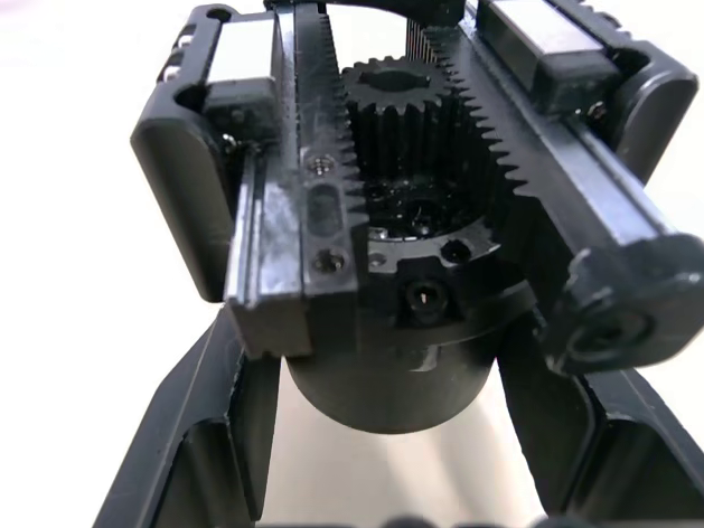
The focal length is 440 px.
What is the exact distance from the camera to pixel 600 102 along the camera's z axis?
0.06 m

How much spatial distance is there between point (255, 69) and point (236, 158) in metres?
0.01

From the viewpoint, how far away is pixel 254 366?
0.07 meters

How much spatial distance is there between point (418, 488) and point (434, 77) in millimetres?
89

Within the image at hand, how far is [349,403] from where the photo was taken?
0.08 metres

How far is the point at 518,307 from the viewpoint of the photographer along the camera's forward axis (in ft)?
0.20

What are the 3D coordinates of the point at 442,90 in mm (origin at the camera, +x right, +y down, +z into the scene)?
(14, -26, 66)

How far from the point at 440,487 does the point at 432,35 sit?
9.6 centimetres

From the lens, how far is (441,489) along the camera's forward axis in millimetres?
103

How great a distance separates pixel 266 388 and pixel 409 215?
38 mm

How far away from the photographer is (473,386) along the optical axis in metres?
0.08

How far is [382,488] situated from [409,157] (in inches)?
3.00

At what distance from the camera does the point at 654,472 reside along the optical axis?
0.186 ft

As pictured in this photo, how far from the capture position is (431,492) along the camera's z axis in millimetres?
103

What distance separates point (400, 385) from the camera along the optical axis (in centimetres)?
7.3

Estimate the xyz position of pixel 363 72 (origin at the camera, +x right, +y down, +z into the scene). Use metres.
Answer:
(0.002, -0.032, 0.073)

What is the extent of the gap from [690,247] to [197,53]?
0.206 ft

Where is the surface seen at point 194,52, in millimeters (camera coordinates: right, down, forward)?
(-22, -29, 60)
